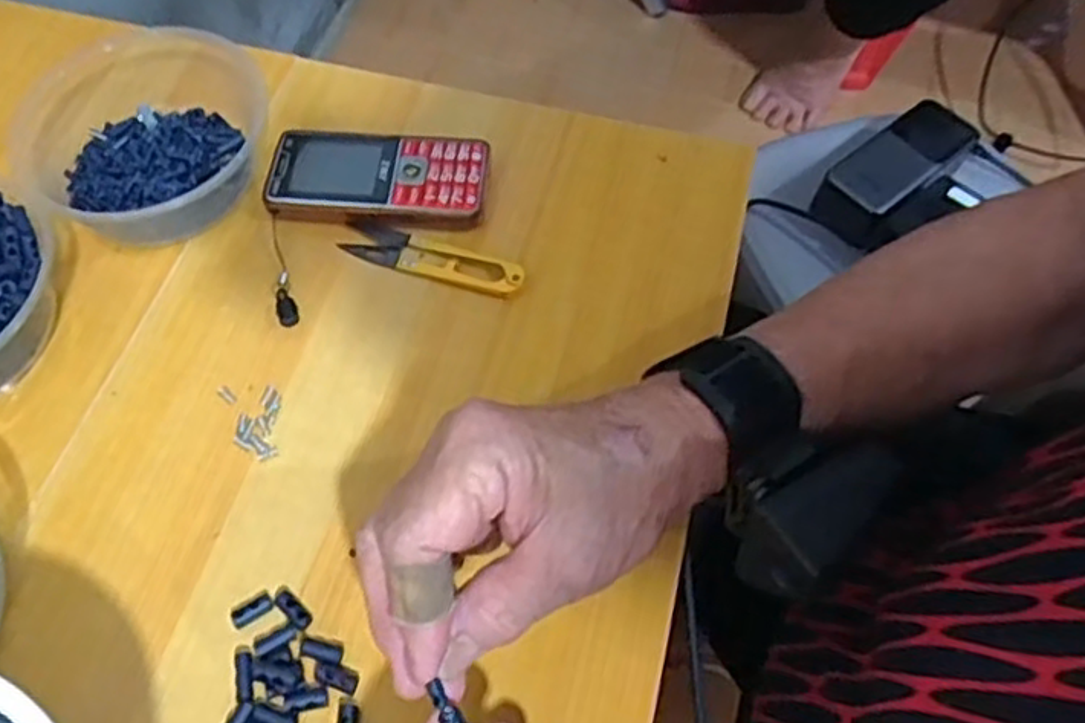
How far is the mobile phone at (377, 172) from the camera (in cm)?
51.5
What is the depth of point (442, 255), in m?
0.481
